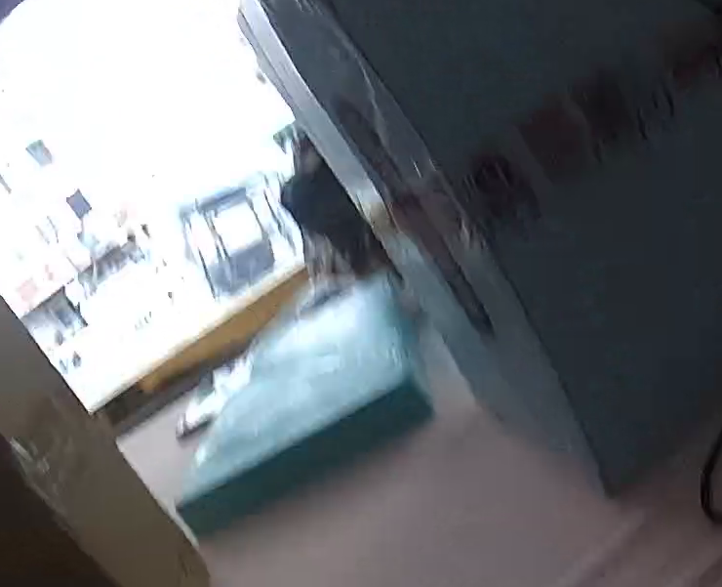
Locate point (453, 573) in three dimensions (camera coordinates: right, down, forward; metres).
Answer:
(0.046, 0.125, 0.316)

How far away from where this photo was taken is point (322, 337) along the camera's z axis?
68.0cm

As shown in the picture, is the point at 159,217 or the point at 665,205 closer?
the point at 665,205

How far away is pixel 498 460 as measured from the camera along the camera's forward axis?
38.6 cm

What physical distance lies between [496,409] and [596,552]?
0.476 feet

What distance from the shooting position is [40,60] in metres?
3.269

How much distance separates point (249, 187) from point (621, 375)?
347.9 centimetres

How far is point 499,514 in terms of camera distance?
34.1cm

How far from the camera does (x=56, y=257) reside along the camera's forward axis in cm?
342.2

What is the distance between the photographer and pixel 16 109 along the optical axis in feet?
10.722

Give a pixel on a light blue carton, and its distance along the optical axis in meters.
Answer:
(639, 172), 0.288 meters

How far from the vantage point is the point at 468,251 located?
11.52 inches

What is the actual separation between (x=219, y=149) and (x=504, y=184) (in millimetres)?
3454

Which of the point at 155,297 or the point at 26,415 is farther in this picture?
the point at 155,297

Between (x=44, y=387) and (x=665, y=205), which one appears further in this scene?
(x=44, y=387)

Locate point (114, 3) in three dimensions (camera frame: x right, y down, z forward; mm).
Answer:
(-1135, -1505, 3329)

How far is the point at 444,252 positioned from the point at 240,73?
3.495 meters

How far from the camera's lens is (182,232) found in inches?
141.01
